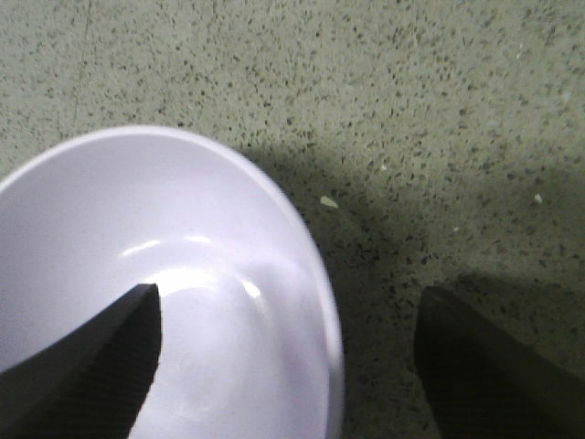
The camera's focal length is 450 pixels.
> How do the spot at pixel 366,326 and the spot at pixel 327,354 compare, which is closer to the camera?
When the spot at pixel 366,326 and the spot at pixel 327,354 are compared by distance to the camera, the closer is the spot at pixel 327,354.
> Depth reading at the spot at pixel 274,270? (in centimetres) A rough figure will do.
The spot at pixel 274,270 lies at roughly 15 cm from the camera.
> So how far is the spot at pixel 481,230 from the spot at pixel 324,91? (in centimetres) A rough figure will do.
The estimated distance from the spot at pixel 324,91 to the spot at pixel 481,230 is 8 cm.
> what depth is the spot at pixel 324,91 at
(in centimetres) A rough figure will do.
The distance from the camera to the spot at pixel 324,91 is 17 cm.
